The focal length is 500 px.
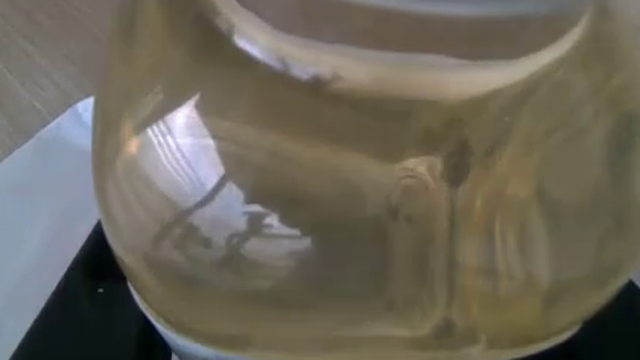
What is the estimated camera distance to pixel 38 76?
21.8 cm

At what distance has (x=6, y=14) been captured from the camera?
23.3 centimetres

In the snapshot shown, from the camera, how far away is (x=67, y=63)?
0.224 metres

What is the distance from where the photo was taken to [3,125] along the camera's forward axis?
202mm
